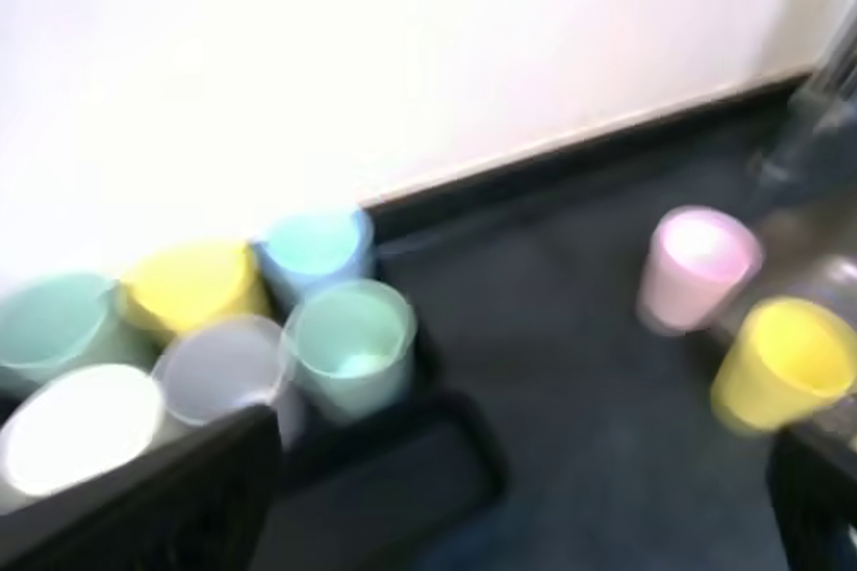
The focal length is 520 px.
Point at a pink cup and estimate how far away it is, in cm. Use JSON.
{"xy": [695, 238], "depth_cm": 42.4}
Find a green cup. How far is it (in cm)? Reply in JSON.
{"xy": [65, 332], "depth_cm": 33.8}
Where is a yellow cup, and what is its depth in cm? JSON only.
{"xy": [781, 386], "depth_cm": 33.1}
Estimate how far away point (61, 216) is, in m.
0.335
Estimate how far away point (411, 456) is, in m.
0.363
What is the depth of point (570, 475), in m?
0.364
